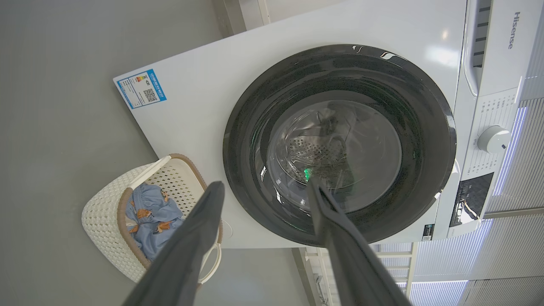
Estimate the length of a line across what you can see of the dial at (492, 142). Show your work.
Physical size ≈ 5.3 cm
Endpoints: (488, 152), (500, 126)
Size in pixels = √((500 - 488)² + (152 - 126)²) = 29 px
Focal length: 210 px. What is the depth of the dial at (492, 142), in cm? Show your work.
Distance = focal length · physical size / size in pixels = 210 · 5.3 / 29 = 38.4 cm
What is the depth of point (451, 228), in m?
0.511
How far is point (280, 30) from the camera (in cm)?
34.4
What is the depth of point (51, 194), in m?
0.326
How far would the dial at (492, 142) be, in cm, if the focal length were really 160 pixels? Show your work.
Distance = focal length · physical size / size in pixels = 160 · 5.3 / 29 = 29.2 cm
